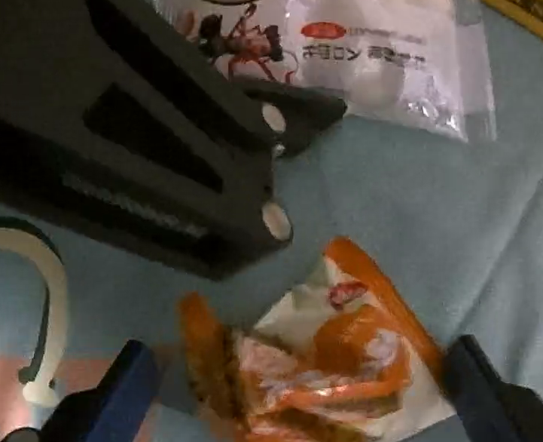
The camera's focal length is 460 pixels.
[request] Tell me the distance from the viewpoint to the white bag at column 330, row 12.
[reply] The camera is 11.8 cm from the white bag at column 330, row 12.
[request] Tell me how far into the scene point column 332, row 415 sits, measured from the camera.
[reply] Maybe 9.0 cm.
[request] Work out which of point column 330, row 125 and point column 79, row 20 is closer to the camera.
[reply] Point column 79, row 20 is nearer.
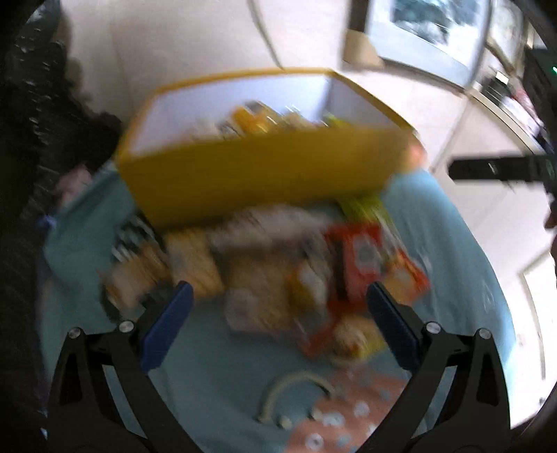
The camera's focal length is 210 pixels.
[request] Tell me the distance from the viewpoint to the light blue cloth at column 453, row 251.
[reply] The camera is 22.5 cm from the light blue cloth at column 453, row 251.
[request] Tell me how far into the scene point column 180, row 155 sits, measured from the camera.
[reply] Maybe 14.6 cm.
[request] Work out which of point column 240, row 205 and point column 427, row 98 is closer to the camera.
[reply] Point column 240, row 205 is nearer.
